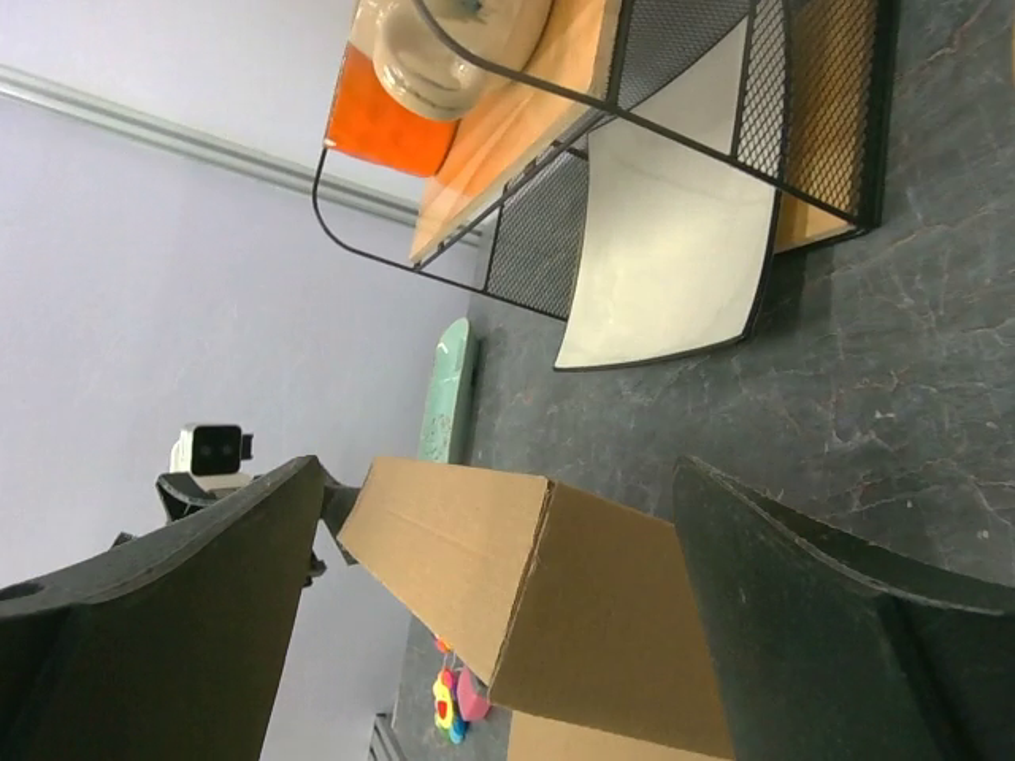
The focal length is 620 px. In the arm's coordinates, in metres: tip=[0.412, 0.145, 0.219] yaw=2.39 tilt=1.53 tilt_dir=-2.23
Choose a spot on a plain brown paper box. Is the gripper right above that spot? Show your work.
Plain brown paper box: pixel (555, 587)
Where the gripper would land: (996, 580)
Error right in the image ≈ -0.032 m
Error up in the image ≈ -0.015 m
Image right, in the arm's axes = (cos(yaw), sin(yaw)) = (cos(2.39), sin(2.39)) = (-0.731, 0.683)
Image up, in the arm's axes = (-sin(yaw), cos(yaw)) = (-0.683, -0.731)
Move = error right · image right + error up · image up = -0.032 · (-0.731, 0.683) + (-0.015) · (-0.683, -0.731) = (0.034, -0.011) m
New position = tip + move = (0.412, 0.145) + (0.034, -0.011) = (0.446, 0.134) m
Length of the move = √(0.034² + (-0.011)²) = 0.036 m
Lined up (within 0.02 m)? 0.036 ≥ 0.02, so no
